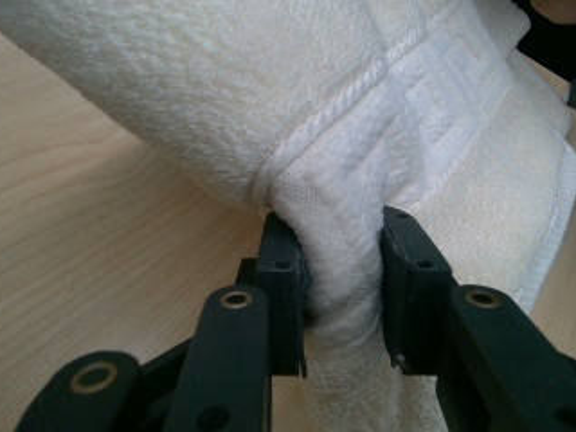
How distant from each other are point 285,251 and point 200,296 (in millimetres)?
99

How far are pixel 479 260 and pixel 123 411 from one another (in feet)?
0.340

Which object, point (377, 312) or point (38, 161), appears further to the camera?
point (38, 161)

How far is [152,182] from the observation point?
0.194 m

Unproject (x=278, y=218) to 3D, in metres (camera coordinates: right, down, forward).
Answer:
(-0.002, 0.001, 0.092)

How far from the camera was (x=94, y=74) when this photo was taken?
0.070m

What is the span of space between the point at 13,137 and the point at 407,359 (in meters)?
0.206

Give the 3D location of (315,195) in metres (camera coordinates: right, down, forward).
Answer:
(0.006, -0.004, 0.082)

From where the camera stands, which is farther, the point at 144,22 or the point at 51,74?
the point at 51,74

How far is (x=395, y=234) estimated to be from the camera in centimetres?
8.4

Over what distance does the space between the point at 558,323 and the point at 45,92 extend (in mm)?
296

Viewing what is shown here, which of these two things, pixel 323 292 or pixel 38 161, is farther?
pixel 38 161

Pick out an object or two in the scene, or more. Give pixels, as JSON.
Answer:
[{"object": "towel", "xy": [456, 116]}]

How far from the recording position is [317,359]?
0.088 m

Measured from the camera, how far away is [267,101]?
0.078m

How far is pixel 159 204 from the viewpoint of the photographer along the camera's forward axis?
18.8 centimetres

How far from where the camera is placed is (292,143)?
0.080 meters

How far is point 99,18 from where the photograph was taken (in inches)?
2.61
